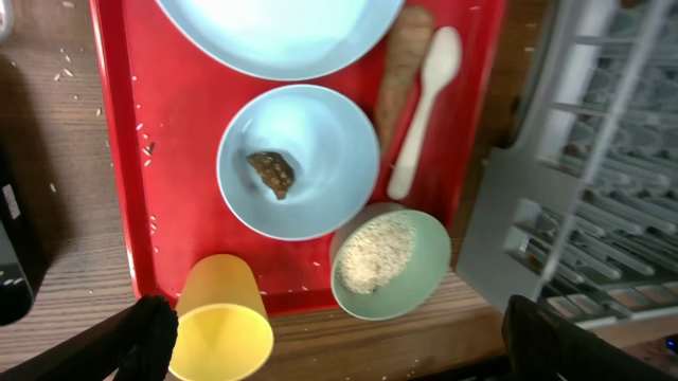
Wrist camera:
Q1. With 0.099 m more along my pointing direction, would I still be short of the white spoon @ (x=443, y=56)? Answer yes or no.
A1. yes

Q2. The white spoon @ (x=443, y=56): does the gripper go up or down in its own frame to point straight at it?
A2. up

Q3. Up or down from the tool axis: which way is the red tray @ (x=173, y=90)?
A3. up

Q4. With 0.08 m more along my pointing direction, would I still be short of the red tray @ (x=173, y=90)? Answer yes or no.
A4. yes

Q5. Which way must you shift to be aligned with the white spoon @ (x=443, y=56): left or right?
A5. right

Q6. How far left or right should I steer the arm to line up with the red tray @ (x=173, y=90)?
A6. left: 4.8 in

